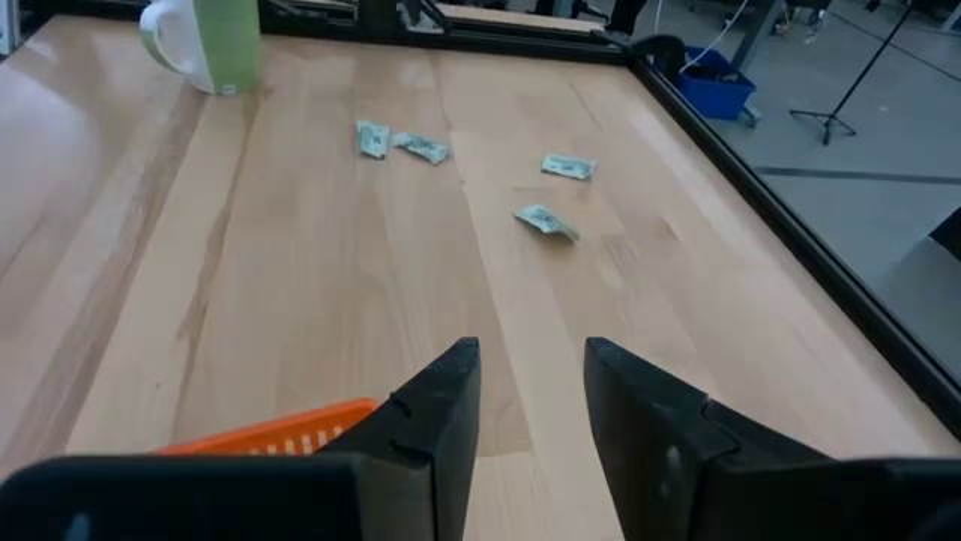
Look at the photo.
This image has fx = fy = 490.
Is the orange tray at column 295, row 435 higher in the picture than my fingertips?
no
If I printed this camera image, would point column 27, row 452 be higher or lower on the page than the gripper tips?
lower
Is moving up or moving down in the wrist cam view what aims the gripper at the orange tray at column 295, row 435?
down
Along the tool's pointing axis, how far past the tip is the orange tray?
7.4 centimetres
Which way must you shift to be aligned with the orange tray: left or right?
left
